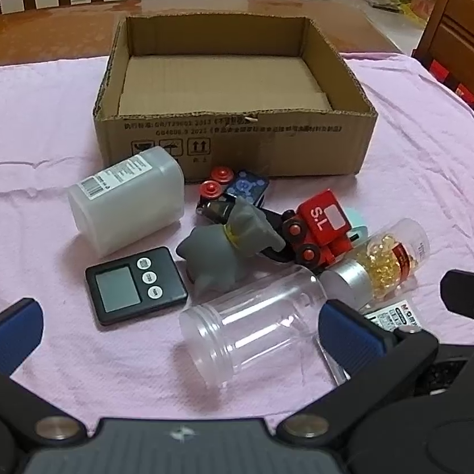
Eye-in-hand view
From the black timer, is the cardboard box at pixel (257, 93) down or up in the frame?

up

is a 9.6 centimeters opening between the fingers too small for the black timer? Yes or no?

no

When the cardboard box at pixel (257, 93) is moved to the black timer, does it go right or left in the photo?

left

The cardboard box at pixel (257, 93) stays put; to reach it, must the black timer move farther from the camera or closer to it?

farther

